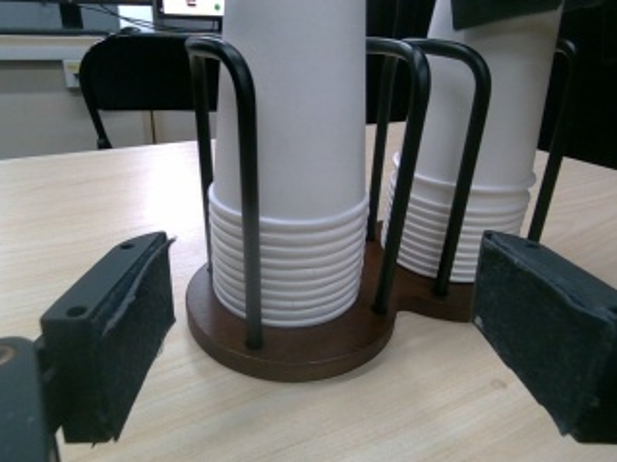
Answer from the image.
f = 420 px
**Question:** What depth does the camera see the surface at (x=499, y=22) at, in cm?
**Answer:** around 18.5 cm

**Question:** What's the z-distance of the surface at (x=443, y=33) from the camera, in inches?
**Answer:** around 7.9 in

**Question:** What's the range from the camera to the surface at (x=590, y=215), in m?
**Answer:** around 0.363 m

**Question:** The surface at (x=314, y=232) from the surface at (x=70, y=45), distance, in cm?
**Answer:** around 144.7 cm

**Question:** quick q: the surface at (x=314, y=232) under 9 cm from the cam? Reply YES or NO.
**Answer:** NO

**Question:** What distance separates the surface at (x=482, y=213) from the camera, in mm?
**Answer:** around 215 mm

